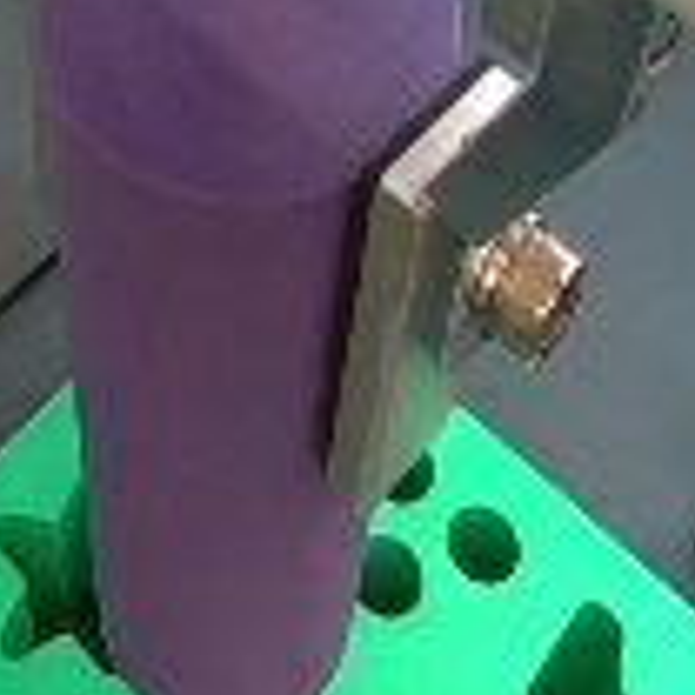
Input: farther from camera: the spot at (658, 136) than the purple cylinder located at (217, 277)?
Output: Yes.
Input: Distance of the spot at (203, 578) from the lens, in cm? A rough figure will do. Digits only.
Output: 15
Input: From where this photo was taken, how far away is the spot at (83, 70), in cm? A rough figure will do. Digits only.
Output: 11
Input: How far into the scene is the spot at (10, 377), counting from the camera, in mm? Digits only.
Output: 391
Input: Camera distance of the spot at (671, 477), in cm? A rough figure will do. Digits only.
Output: 41
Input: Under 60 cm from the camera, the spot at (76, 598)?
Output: Yes.
